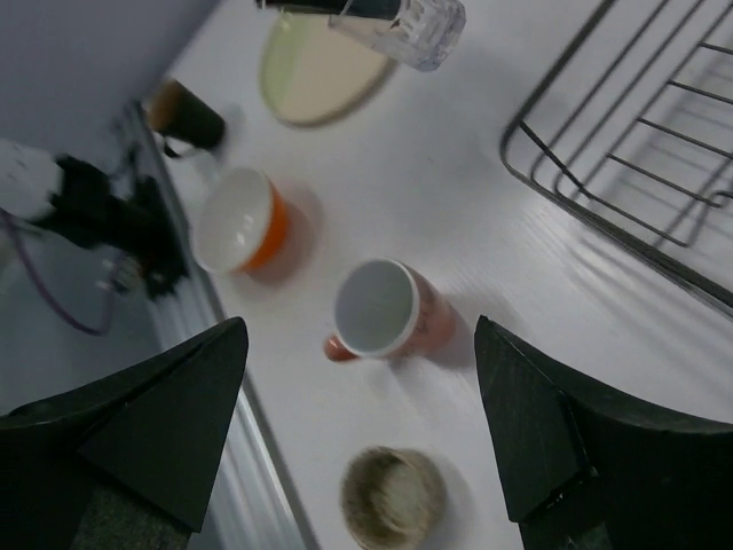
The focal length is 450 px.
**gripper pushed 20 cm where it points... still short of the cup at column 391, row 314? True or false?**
false

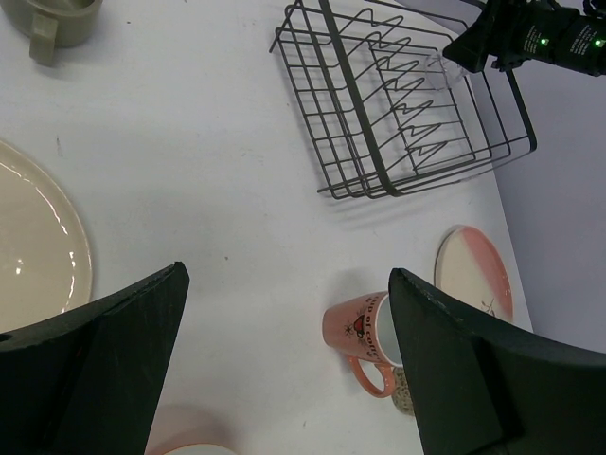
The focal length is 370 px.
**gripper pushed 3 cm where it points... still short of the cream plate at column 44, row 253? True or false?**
true

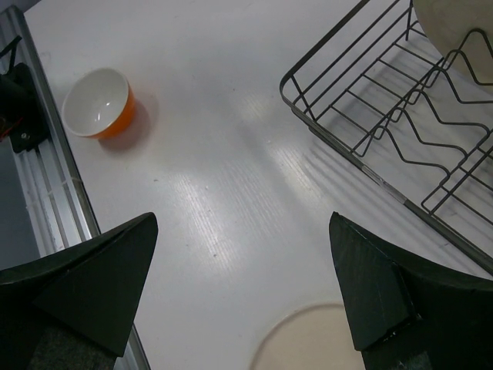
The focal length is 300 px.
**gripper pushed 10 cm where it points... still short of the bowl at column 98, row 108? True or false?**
true

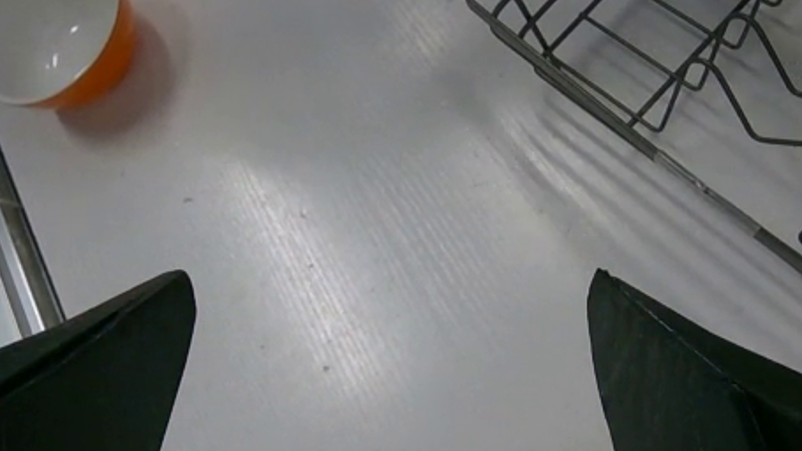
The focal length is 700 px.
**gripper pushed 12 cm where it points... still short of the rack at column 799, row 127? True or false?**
true

